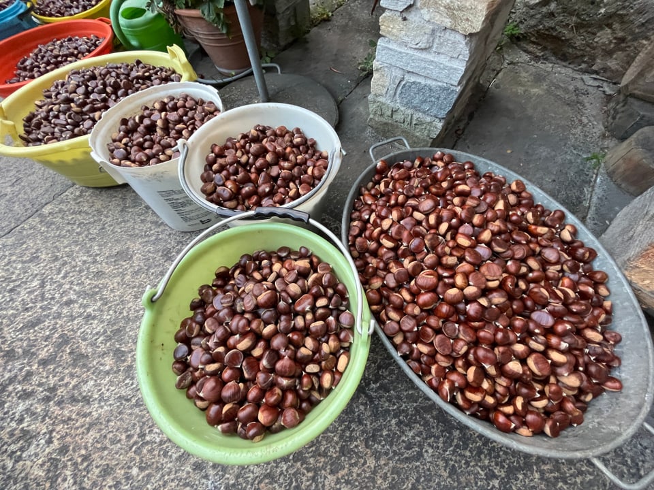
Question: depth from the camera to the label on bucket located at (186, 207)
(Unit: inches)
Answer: 30.8in

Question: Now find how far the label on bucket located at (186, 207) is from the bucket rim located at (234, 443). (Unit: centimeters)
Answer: 44.4cm

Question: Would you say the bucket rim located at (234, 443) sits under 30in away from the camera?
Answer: Yep

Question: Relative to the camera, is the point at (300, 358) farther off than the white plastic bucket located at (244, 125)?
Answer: Nope

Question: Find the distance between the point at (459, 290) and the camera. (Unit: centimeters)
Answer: 53.3cm

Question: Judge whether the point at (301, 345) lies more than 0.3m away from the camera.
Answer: Yep

